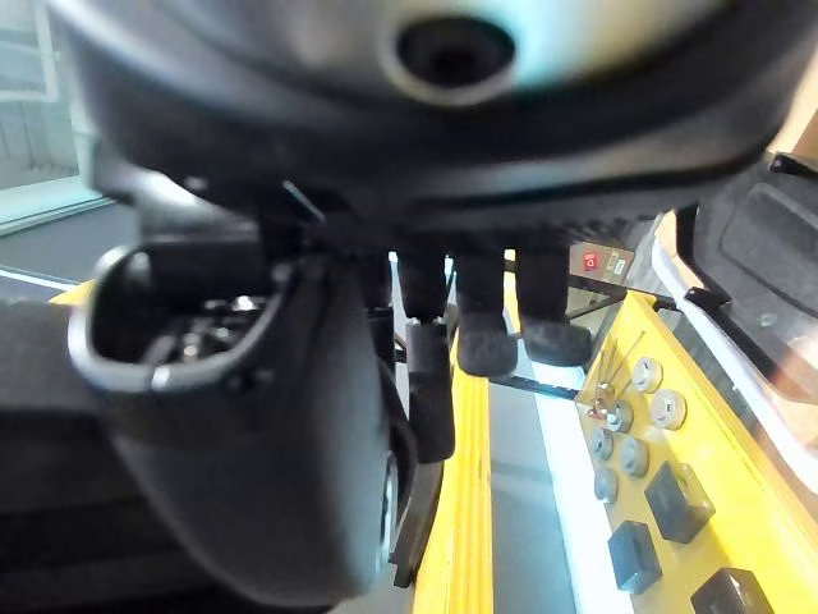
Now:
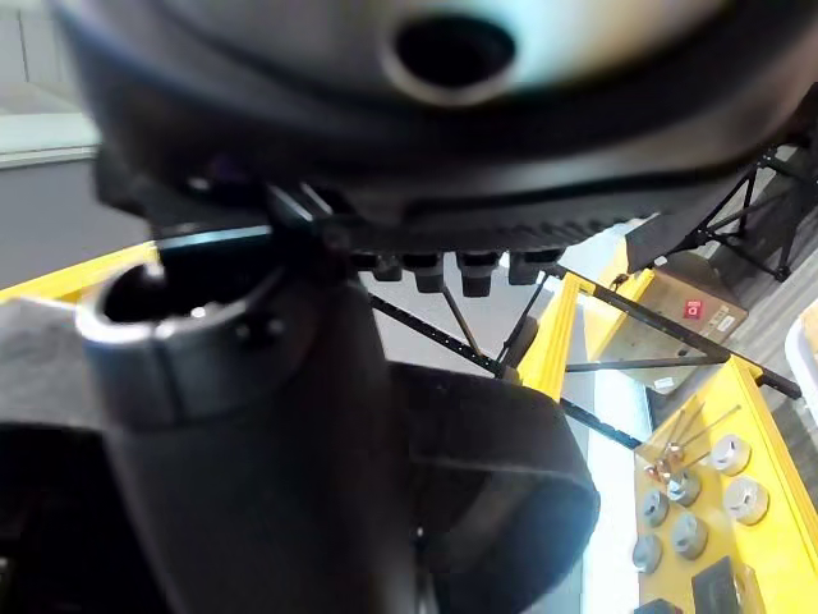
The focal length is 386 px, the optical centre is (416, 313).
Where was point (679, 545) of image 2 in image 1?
[628, 468]
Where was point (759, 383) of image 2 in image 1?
[656, 308]
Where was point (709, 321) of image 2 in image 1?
[606, 268]
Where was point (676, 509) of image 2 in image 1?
[619, 438]
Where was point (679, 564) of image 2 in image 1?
[633, 484]
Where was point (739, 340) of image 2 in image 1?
[634, 278]
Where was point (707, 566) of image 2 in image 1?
[653, 476]
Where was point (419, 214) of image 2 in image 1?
on the gripper
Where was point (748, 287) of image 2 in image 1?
[629, 231]
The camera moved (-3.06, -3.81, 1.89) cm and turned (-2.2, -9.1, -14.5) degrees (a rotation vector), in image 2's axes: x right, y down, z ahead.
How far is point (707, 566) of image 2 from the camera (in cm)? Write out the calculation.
Same point in image 1: (653, 476)
Lens distortion: small
Corrected for the turn = (653, 476) rotated by (2.2, 9.1, 14.5) degrees = (687, 542)
Disparity in y = 542 - 566 = -24 px
Pixels from centre = 542 - 313 = 229 px
Depth = (focal length * move down - pixels from centre * move ahead) / disparity = (386 * (-3.81) - 229 * 1.89) / (-24) = (-1470.66 - 432.81) / (-24) = -1903.47 / (-24) = 79.3 cm
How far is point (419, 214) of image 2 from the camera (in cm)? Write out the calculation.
Same point in image 1: it moves with the camera, so can't triangulate
Estimated depth: about 6.4 cm
